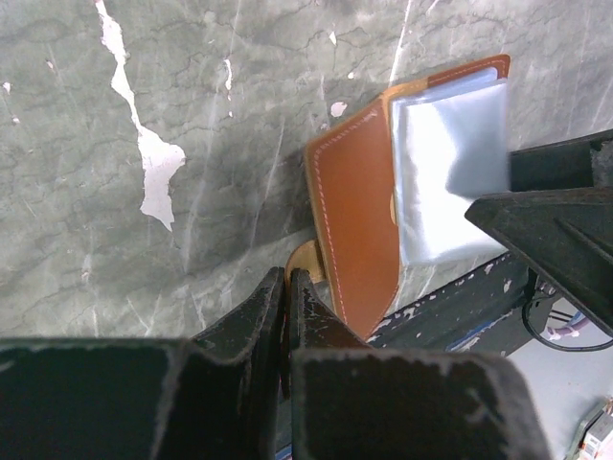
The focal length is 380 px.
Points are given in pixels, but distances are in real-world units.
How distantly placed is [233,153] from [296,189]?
35 mm

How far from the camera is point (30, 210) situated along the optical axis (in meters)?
0.122

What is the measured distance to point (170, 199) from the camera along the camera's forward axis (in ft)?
0.474

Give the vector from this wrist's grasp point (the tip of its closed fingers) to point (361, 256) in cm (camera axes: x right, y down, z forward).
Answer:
(2.3, -0.8, 1.7)

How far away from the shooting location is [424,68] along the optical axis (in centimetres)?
18.5

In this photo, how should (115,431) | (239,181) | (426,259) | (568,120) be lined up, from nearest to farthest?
(115,431), (239,181), (426,259), (568,120)

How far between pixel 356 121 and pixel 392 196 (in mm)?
52

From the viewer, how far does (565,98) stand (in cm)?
25.8

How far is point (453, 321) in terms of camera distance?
0.934 feet

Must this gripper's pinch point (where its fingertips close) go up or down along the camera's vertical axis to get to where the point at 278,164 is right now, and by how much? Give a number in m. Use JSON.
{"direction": "up", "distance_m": 0.048}

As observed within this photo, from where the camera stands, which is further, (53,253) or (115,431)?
(53,253)

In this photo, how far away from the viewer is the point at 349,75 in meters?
0.165

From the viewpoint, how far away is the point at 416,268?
0.784 feet

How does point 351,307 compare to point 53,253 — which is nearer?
point 53,253

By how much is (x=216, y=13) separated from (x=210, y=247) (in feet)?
0.291

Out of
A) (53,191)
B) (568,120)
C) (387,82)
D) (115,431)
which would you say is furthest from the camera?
(568,120)

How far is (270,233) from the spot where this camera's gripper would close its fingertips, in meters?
0.035

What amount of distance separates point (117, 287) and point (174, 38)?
9.4cm

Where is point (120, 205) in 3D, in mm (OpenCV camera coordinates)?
(-68, -10, 136)

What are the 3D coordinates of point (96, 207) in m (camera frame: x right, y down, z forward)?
(-0.074, -0.009, 0.132)

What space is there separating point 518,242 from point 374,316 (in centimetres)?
7.4

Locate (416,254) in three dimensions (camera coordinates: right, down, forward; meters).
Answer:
(0.063, 0.012, 0.213)

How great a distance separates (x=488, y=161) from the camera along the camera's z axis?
0.639 feet

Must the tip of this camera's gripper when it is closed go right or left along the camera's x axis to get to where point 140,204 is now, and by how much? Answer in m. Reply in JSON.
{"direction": "left", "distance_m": 0.063}

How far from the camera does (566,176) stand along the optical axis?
195 mm

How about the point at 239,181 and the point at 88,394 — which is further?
the point at 239,181

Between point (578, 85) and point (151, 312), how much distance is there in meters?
0.309
